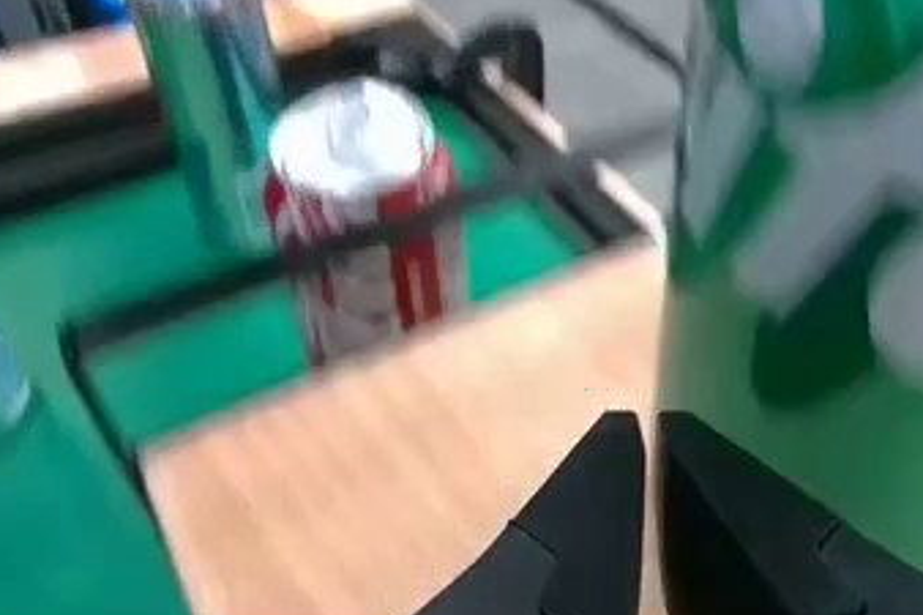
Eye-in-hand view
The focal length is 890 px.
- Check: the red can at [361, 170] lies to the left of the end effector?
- yes
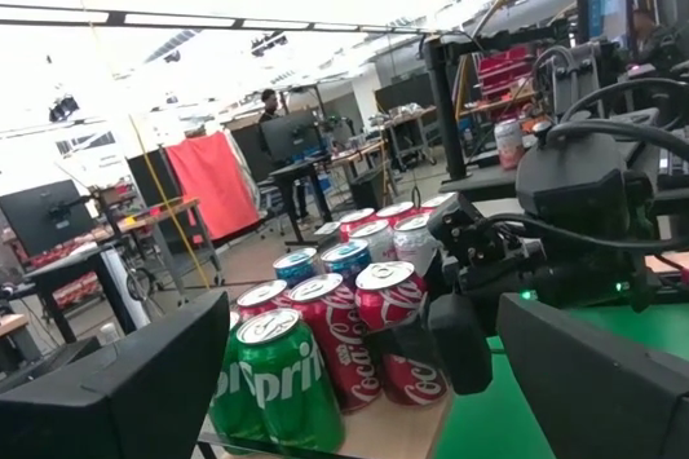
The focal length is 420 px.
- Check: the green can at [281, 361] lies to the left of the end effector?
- yes
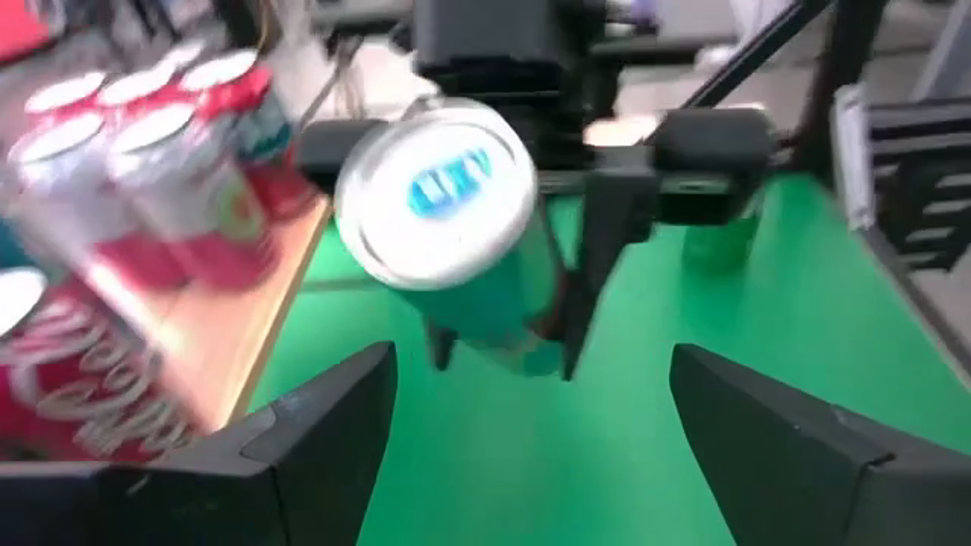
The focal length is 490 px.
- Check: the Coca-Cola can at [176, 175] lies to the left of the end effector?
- yes
